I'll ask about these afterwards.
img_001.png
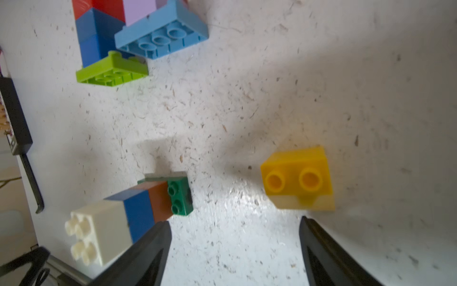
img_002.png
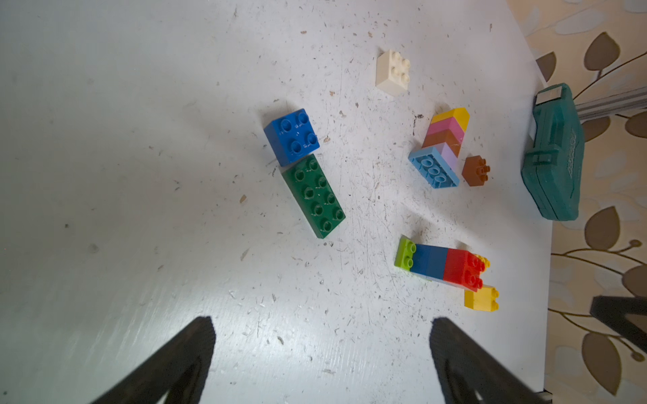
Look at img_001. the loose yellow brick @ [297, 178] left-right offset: right 31 millimeters
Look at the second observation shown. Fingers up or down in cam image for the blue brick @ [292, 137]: up
